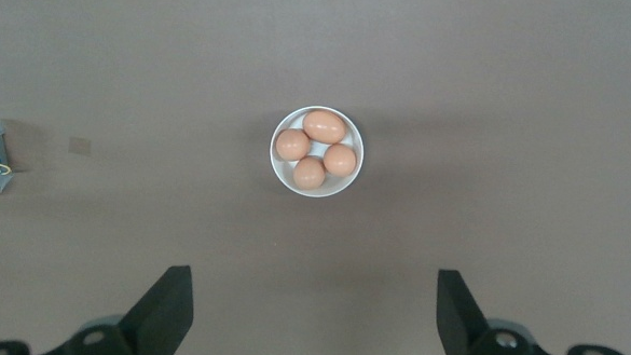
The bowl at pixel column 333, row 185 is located 38.5 centimetres from the end effector's fingertips.
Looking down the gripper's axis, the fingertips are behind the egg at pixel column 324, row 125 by 37.2 centimetres.
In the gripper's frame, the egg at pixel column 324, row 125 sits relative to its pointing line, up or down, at 1.8 centimetres up.
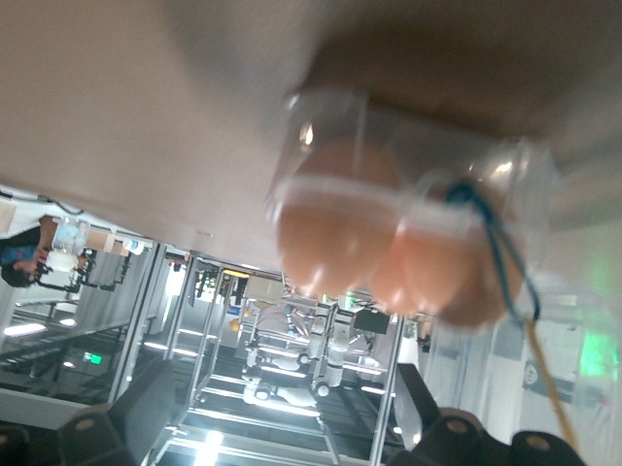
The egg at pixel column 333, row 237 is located 6.6 centimetres from the end effector's fingertips.
